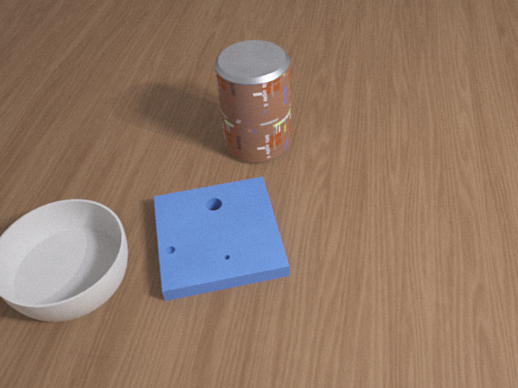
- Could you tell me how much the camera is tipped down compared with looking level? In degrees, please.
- ~47 deg
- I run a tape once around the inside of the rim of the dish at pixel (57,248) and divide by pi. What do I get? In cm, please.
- ~11 centimeters
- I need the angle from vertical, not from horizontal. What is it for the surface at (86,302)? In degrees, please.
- ~6 deg
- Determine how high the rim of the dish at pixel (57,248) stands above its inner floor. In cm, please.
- ~3 centimeters
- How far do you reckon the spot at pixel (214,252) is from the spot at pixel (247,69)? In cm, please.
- ~18 centimeters
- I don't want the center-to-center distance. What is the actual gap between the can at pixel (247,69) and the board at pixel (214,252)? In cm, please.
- ~3 centimeters
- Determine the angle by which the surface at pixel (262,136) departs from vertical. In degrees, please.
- ~0 deg
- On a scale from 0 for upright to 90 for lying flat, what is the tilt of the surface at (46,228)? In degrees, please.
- ~15 deg
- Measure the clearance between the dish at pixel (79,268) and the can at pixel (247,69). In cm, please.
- ~15 centimeters
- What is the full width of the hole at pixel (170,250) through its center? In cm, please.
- ~1 centimeter
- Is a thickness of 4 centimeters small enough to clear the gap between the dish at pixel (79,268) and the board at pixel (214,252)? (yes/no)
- no
